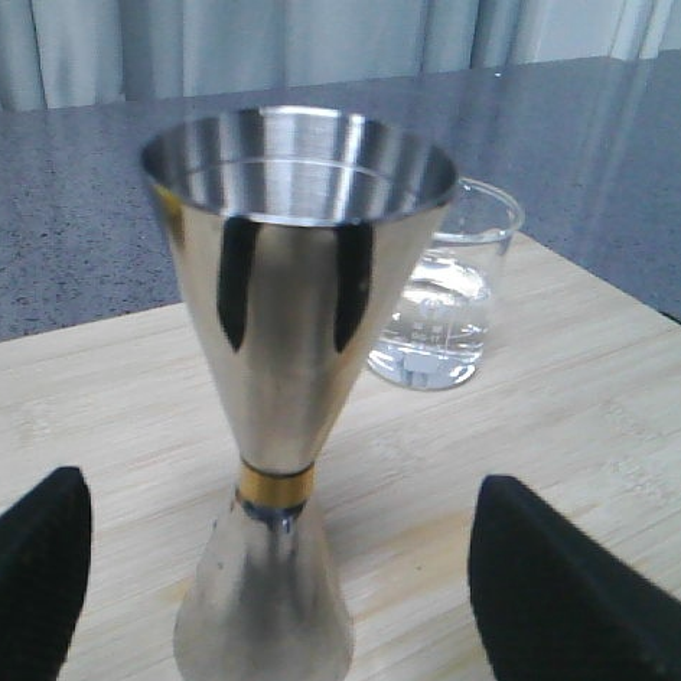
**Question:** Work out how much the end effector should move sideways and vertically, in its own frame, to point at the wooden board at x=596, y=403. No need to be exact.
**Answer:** The in-plane displacement from the gripper axis to the wooden board at x=596, y=403 amounts to 11 cm right and 4 cm down.

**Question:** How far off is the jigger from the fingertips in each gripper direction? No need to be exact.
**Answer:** It's 0 cm right, 5 cm up and 1 cm back.

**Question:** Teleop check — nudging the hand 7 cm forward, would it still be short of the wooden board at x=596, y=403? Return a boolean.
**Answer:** true

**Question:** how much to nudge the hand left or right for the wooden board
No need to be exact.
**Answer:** Best guess: 11 cm right.

